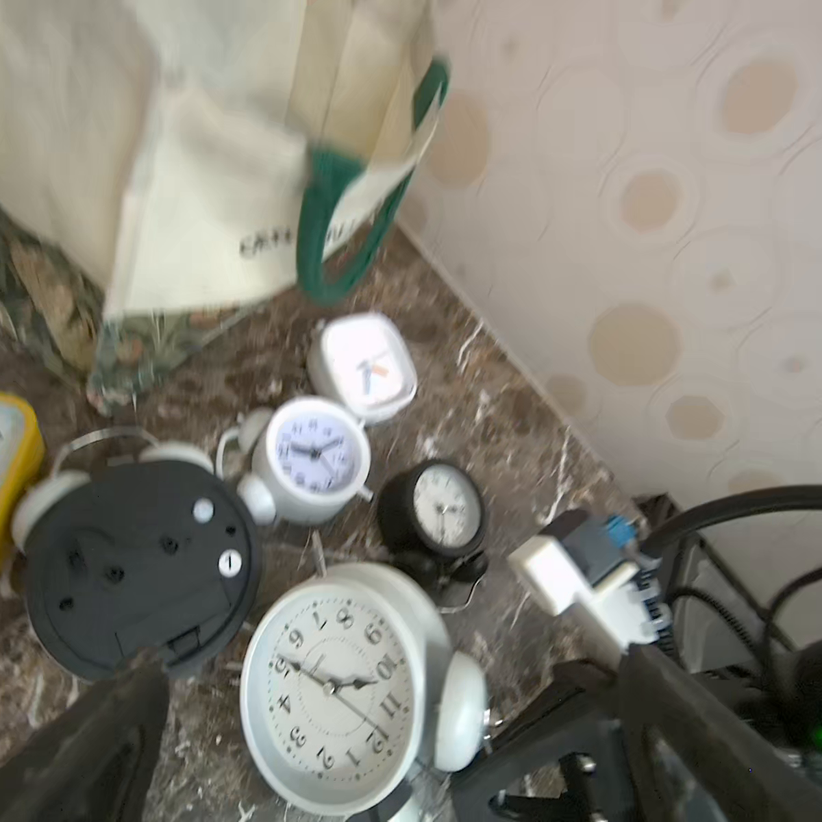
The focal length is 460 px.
Which direction, right or left, in the camera's frame, would you tell someone to slide the face-down black-backed clock at (140, 562) so it sits level with the gripper side to side?
A) right B) left
A
If you stood beside the camera facing the same way as the lens, which side is the face-down black-backed clock at (140, 562) on, left or right?
A) left B) right
A
